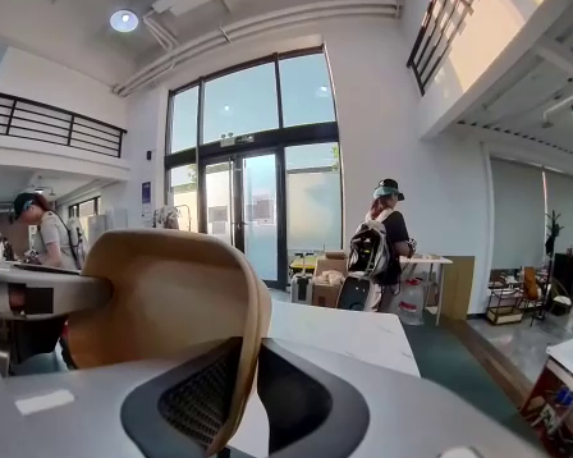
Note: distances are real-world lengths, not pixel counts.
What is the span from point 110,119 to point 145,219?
2595 mm

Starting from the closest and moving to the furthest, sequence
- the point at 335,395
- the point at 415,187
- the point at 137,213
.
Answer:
the point at 335,395
the point at 415,187
the point at 137,213

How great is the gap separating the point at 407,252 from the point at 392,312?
0.964m

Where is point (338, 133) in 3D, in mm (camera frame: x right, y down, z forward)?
(803, -1429, 2802)

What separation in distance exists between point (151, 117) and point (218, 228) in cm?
292.6

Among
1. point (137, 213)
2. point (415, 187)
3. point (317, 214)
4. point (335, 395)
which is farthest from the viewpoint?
point (137, 213)

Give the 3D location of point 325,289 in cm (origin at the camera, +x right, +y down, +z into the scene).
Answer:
(42.5, 63.7, 200.4)

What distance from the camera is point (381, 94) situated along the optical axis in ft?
8.075

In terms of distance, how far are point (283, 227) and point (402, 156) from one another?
1993mm

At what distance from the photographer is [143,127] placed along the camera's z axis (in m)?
3.307

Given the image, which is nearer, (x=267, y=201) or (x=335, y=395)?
(x=335, y=395)

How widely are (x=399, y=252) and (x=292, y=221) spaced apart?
6.019 feet

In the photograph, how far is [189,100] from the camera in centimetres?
339.8

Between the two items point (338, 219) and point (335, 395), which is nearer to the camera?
point (335, 395)

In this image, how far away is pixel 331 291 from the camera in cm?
199.0

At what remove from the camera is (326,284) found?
6.691 ft

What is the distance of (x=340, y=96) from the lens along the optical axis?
8.577 ft

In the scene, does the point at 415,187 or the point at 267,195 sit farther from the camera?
the point at 267,195

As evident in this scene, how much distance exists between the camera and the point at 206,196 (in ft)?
11.108

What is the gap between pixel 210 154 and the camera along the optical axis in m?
3.282

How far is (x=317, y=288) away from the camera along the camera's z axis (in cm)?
202.6

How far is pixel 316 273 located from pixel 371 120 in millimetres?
2228

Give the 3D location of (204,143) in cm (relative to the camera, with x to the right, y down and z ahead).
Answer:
(-152.2, -165.9, 334.3)
